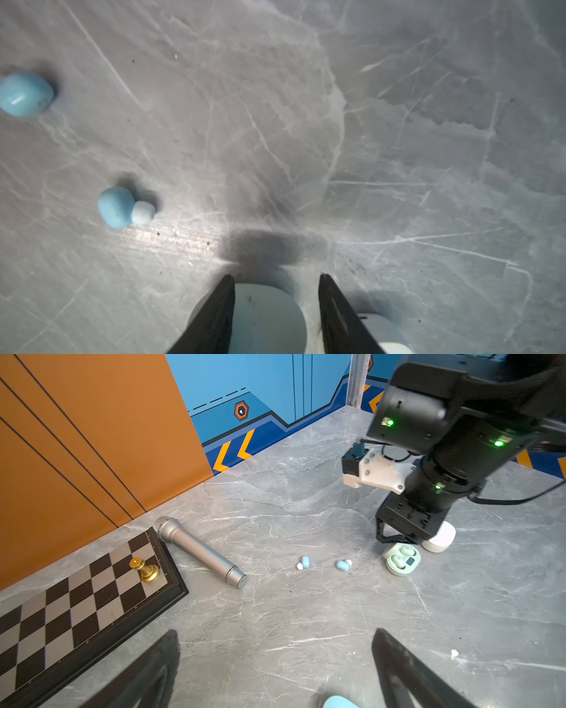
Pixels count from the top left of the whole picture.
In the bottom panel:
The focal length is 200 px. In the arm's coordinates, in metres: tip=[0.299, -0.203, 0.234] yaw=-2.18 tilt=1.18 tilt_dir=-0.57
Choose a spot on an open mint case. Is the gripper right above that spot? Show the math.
Open mint case: pixel (398, 567)
Where the gripper would land: (292, 686)
Offset right in the image ≈ 0.180 m
Offset up in the image ≈ 0.138 m
Image right, in the arm's axes = (cos(yaw), sin(yaw)) = (cos(-2.18), sin(-2.18)) = (-0.572, -0.820)
Image up, in the arm's axes = (-sin(yaw), cos(yaw)) = (0.820, -0.572)
Move = offset right · image right + offset up · image up = 0.180 · (-0.572, -0.820) + 0.138 · (0.820, -0.572) = (0.010, -0.227) m
Target = tip + move = (0.299, -0.203) + (0.010, -0.227) = (0.309, -0.430) m
Distance to move = √(0.010² + (-0.227)²) = 0.227 m
Lined up (within 0.02 m)? 0.227 ≥ 0.02, so no
